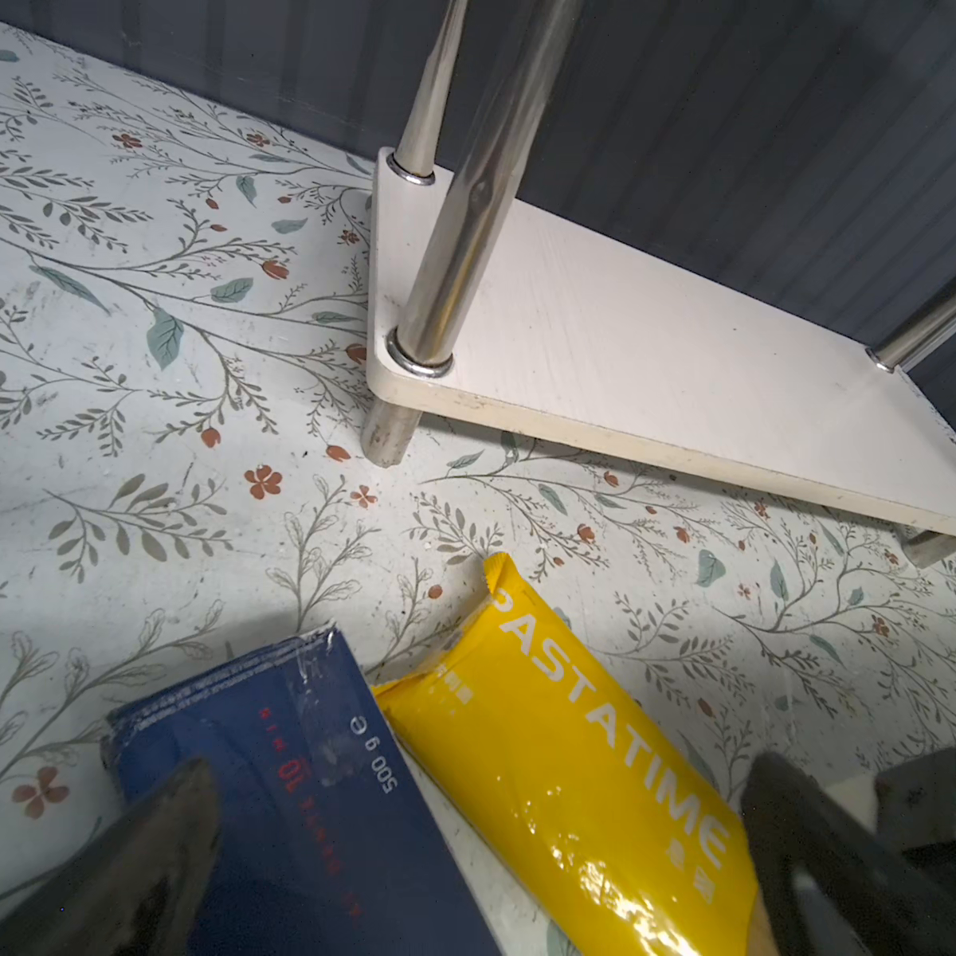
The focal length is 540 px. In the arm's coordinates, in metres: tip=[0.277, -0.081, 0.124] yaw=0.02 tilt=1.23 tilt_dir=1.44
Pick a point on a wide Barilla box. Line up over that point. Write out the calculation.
Wide Barilla box: pixel (338, 874)
Going straight down, the gripper lands at: (370, 864)
Gap right in the image ≈ -0.008 m
Gap up in the image ≈ -0.003 m
Image right, in the arm's axes = (cos(yaw), sin(yaw)) = (cos(0.02), sin(0.02)) = (1.000, 0.020)
Image up, in the arm's axes = (-sin(yaw), cos(yaw)) = (-0.020, 1.000)
Move = gap right × image right + gap up × image up = -0.008 × (1.000, 0.020) + (-0.003) × (-0.020, 1.000) = (-0.008, -0.003) m
Target = tip + move = (0.277, -0.081) + (-0.008, -0.003) = (0.269, -0.084) m
Length of the move = √((-0.008)² + (-0.003)²) = 0.009 m
Lined up before moving (within 0.02 m)? 0.009 < 0.02, so yes
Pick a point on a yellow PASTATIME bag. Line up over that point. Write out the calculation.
Yellow PASTATIME bag: pixel (540, 748)
Going straight down, the gripper lands at: (370, 864)
Gap right in the image ≈ 0.061 m
Gap up in the image ≈ 0.037 m
Image right, in the arm's axes = (cos(yaw), sin(yaw)) = (cos(0.02), sin(0.02)) = (1.000, 0.020)
Image up, in the arm's axes = (-sin(yaw), cos(yaw)) = (-0.020, 1.000)
Move = gap right × image right + gap up × image up = 0.061 × (1.000, 0.020) + 0.037 × (-0.020, 1.000) = (0.060, 0.038) m
Target = tip + move = (0.277, -0.081) + (0.060, 0.038) = (0.337, -0.043) m
Length of the move = √(0.060² + 0.038²) = 0.071 m
Lined up before moving (within 0.02 m)? 0.071 ≥ 0.02, so no
